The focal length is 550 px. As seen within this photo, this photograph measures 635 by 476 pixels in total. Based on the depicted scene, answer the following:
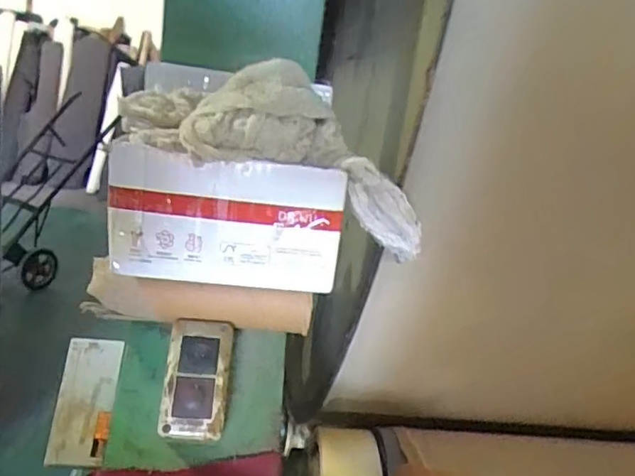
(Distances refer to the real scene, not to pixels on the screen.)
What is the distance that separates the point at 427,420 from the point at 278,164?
1.609 feet

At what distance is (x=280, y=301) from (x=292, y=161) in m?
0.10

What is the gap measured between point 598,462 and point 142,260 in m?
0.63

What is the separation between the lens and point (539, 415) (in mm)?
699

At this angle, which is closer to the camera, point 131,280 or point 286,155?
point 286,155

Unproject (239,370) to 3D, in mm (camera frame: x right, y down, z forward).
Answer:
(-59, 99, 410)

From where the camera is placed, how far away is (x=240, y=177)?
345 millimetres

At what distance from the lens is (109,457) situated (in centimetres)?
37.5

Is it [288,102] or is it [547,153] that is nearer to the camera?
[288,102]

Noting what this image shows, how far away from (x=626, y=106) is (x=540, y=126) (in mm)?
71

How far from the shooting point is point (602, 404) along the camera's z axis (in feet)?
2.22

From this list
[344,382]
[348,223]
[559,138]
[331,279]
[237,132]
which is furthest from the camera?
[344,382]

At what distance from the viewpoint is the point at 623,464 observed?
684mm

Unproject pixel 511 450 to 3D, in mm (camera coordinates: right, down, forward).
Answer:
(241, 264, 684)

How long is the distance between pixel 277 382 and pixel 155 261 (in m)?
0.14

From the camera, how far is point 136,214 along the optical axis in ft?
1.14

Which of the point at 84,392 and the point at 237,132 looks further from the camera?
the point at 84,392

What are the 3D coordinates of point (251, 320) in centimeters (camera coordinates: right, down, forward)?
(-4.9, 6.1, 40.3)

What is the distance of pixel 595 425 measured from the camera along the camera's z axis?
719 mm

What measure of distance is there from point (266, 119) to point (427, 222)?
205 millimetres

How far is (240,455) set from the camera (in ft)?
1.26

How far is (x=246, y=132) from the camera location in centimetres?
32.6

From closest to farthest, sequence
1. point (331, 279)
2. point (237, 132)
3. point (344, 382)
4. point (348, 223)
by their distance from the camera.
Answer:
point (237, 132), point (331, 279), point (348, 223), point (344, 382)
